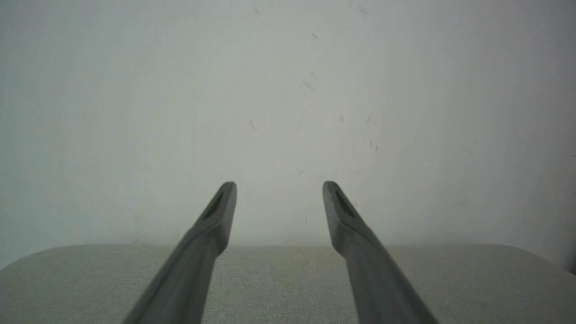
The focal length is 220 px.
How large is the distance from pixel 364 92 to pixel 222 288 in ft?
1.506

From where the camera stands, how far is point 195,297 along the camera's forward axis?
0.062 metres

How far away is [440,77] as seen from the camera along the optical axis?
499 mm

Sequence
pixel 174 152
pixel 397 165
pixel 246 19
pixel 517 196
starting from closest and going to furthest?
1. pixel 246 19
2. pixel 174 152
3. pixel 397 165
4. pixel 517 196

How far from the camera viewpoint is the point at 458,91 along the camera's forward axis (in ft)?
1.679

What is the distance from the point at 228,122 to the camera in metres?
0.483

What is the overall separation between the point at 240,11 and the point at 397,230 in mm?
647

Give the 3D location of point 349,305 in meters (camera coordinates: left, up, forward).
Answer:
(-0.084, -0.197, 0.292)

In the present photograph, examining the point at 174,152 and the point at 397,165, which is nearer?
the point at 174,152

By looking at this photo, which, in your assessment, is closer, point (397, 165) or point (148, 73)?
point (148, 73)

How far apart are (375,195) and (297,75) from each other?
1.161ft

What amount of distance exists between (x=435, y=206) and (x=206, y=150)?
0.608 metres

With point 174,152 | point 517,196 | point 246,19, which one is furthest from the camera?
point 517,196

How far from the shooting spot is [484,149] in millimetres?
560

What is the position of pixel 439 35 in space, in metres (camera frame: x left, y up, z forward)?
(-0.338, 0.270, 0.474)

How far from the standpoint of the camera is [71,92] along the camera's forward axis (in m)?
0.436

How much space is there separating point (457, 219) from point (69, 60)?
39.55 inches

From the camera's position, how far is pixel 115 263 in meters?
0.353

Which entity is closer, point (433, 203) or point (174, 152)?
point (174, 152)

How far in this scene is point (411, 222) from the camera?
0.599 metres

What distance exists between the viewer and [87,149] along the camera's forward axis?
18.41 inches

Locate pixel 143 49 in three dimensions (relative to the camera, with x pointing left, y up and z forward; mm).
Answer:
(281, 213, 430)

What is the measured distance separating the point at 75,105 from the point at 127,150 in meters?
0.135
